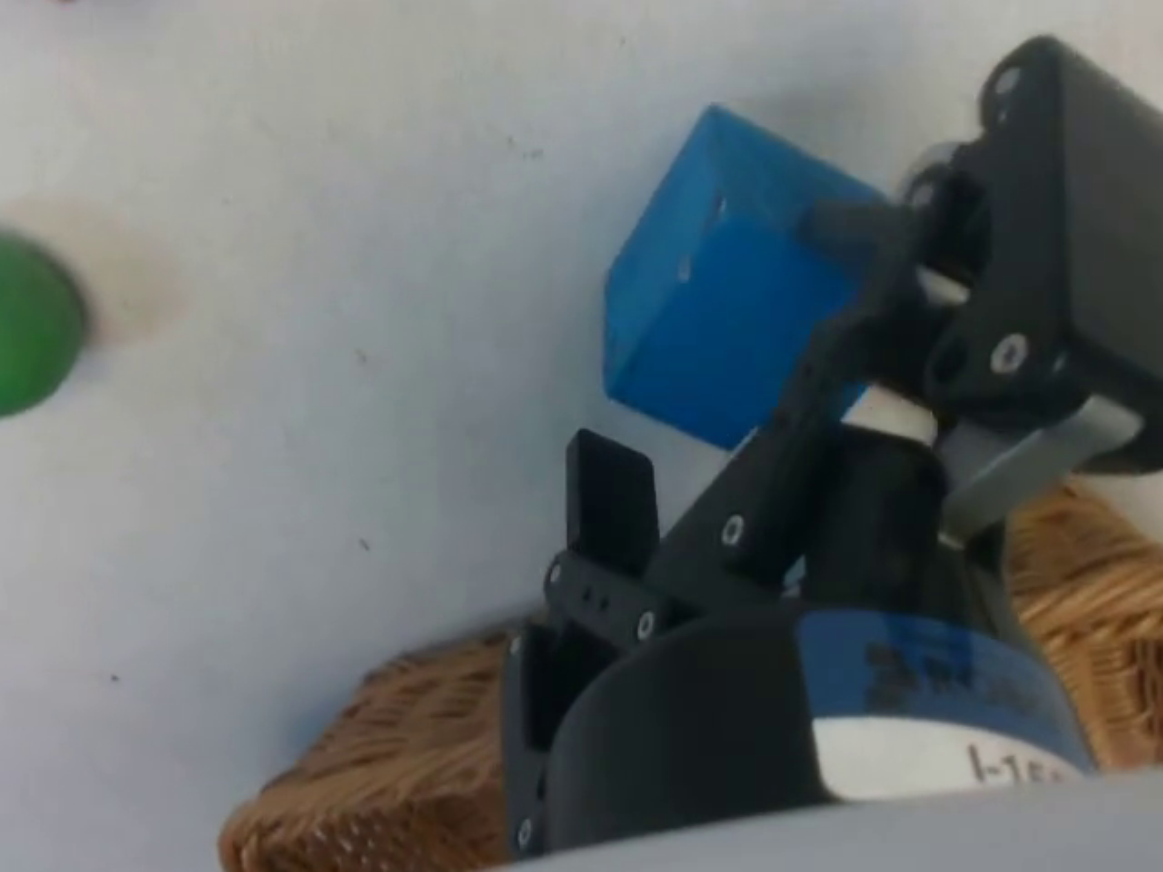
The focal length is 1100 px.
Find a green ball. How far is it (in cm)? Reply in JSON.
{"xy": [42, 309], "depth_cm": 25.4}
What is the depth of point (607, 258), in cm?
26.7
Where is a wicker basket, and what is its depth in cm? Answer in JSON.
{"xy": [397, 789], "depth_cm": 30.0}
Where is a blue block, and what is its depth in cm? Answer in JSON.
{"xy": [716, 295], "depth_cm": 19.7}
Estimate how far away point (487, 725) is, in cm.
30.1
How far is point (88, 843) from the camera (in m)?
0.447
